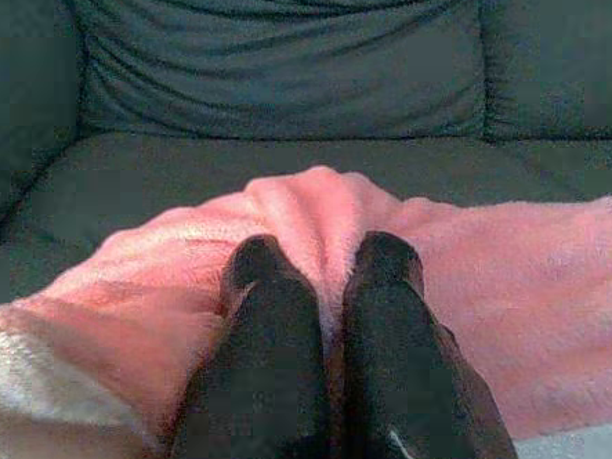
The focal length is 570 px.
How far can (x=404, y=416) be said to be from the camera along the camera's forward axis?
5.8 centimetres

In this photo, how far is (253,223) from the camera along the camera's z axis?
4.51 inches

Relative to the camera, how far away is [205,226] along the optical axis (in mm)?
120

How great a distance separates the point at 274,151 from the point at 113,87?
0.20 meters

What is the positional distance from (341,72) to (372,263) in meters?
0.58

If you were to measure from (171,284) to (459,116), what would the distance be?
2.116 feet

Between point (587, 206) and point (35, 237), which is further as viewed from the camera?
point (35, 237)

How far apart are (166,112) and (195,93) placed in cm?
3.9

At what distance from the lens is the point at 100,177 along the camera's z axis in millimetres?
509

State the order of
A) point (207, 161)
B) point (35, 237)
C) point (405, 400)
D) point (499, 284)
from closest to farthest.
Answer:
point (405, 400)
point (499, 284)
point (35, 237)
point (207, 161)

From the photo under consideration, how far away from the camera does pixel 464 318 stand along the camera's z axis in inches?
4.15

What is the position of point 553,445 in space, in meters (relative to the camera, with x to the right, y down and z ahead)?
(0.038, 0.034, 0.088)

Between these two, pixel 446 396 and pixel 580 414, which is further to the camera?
pixel 580 414

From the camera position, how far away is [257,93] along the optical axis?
618 millimetres

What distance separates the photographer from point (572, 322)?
0.11 meters

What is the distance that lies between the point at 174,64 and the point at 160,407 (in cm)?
58.8

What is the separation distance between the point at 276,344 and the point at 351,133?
0.60 m

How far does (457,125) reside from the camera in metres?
0.70

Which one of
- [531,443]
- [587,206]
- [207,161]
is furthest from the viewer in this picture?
[207,161]

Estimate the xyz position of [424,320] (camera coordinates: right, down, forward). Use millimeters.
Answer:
(15, 11, 71)

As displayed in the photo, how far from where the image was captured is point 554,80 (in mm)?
714

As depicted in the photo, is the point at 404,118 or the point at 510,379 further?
the point at 404,118

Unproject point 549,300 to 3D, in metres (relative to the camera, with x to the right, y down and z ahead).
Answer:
(0.048, 0.014, 0.112)
